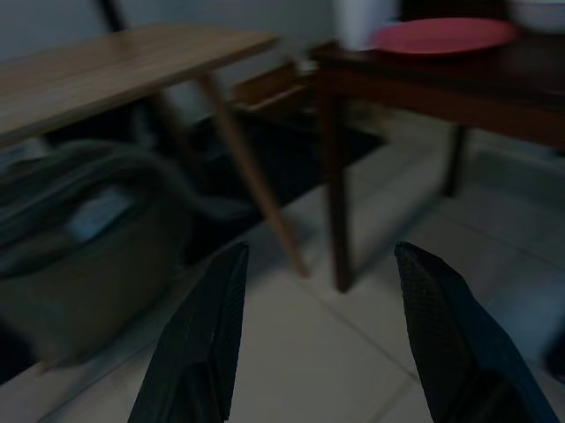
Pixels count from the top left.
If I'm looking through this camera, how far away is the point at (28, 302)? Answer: ~34.6 in
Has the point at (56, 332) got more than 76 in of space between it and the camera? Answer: no
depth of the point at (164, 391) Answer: ~2.4 in
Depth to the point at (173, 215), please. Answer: ~41.7 in
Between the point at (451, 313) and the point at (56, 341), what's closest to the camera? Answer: the point at (451, 313)
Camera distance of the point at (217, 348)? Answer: ~2.8 in
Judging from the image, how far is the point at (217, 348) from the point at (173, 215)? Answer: ~40.7 in
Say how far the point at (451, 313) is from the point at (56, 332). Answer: ~43.7 in
